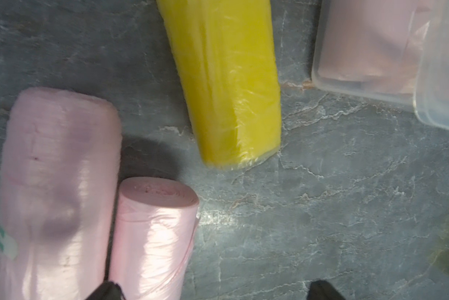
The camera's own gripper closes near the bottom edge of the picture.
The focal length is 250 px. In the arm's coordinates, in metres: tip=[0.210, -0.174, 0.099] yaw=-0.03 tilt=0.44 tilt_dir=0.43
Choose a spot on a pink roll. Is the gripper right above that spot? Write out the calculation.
Pink roll: at (157, 204)
Going straight down, the gripper lands at: (177, 229)
Error right in the image ≈ -0.010 m
Error up in the image ≈ 0.015 m
Image right, in the arm's axes = (cos(yaw), sin(yaw)) = (cos(-0.03), sin(-0.03)) = (1.000, -0.030)
Image up, in the arm's axes = (-sin(yaw), cos(yaw)) = (0.030, 1.000)
Move = error right × image right + error up × image up = -0.010 × (1.000, -0.030) + 0.015 × (0.030, 1.000) = (-0.010, 0.015) m
Target = tip + move = (0.210, -0.174) + (-0.010, 0.015) = (0.200, -0.159) m
Distance to move = √((-0.010)² + 0.015²) = 0.018 m
Lined up (within 0.02 m)? 0.018 < 0.02, so yes
